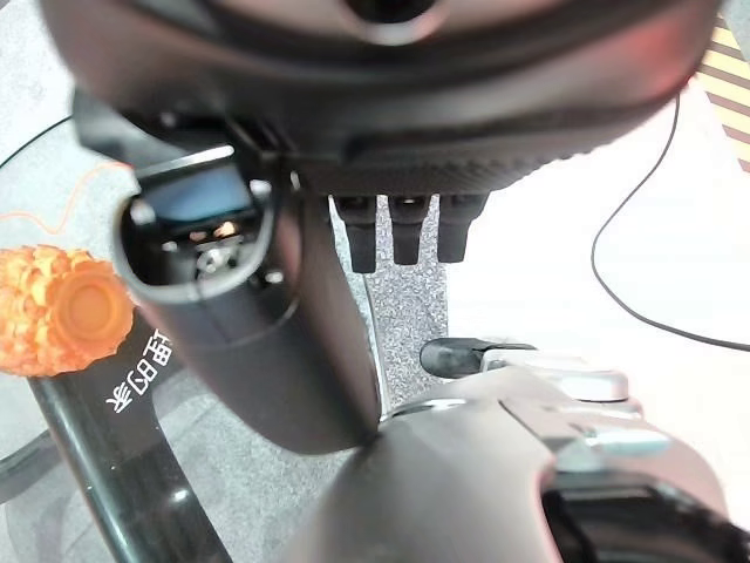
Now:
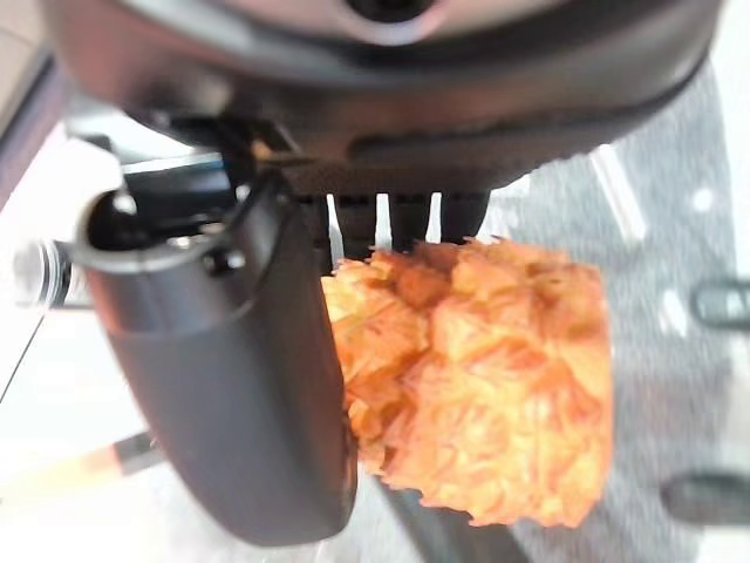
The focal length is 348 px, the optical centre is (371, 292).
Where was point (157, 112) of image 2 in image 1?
on the gripper
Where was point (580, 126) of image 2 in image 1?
on the gripper
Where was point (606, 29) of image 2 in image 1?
on the gripper
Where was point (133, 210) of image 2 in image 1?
on the gripper
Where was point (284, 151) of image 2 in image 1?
on the gripper
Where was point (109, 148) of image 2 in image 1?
on the gripper
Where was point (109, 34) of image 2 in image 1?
on the gripper
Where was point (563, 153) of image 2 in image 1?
on the gripper
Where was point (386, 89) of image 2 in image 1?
on the gripper
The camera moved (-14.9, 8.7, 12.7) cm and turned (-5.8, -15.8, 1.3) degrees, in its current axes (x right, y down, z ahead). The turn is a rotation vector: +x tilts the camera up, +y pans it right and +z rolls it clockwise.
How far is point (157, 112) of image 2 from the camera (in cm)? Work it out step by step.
Same point in image 1: it moves with the camera, so can't triangulate
Estimated depth ≈ 4.6 cm
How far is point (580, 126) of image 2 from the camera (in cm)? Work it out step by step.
Same point in image 1: it moves with the camera, so can't triangulate
Estimated depth ≈ 5.0 cm
